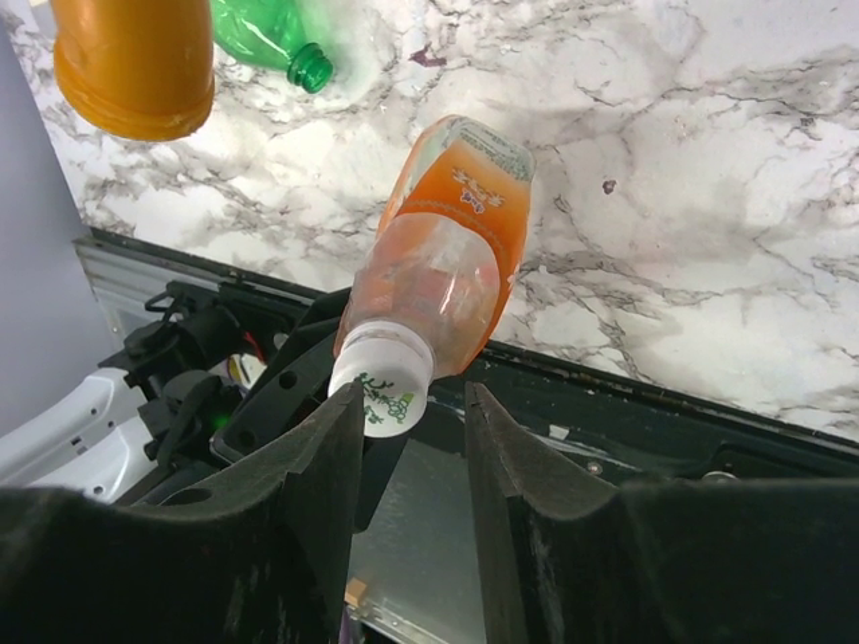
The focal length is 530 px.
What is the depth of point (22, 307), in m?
0.68
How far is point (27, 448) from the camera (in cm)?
40.9
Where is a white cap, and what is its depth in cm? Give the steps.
Position in the image: (389, 358)
Opposite edges: (368, 435), (394, 323)
Apparent span = sqrt((394 - 368)**2 + (435 - 323)**2) = 115 px
True span ~ 3.5 cm
Distance = focal length * true span / apparent span = 530 * 3.5 / 115 = 16.1 cm
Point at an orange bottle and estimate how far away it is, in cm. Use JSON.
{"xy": [132, 59], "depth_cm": 6.9}
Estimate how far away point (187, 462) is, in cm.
34.0
